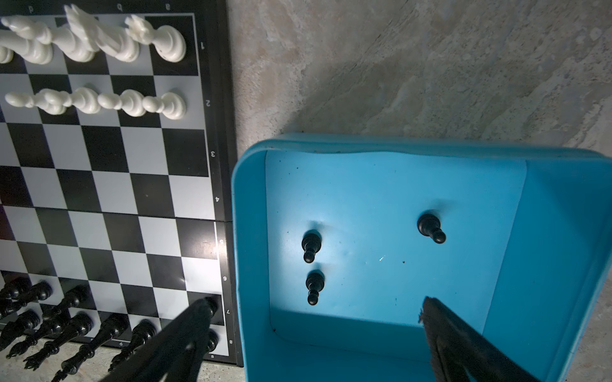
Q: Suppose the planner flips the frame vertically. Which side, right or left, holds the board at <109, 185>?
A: Left.
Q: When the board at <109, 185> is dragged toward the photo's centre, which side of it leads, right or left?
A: Right.
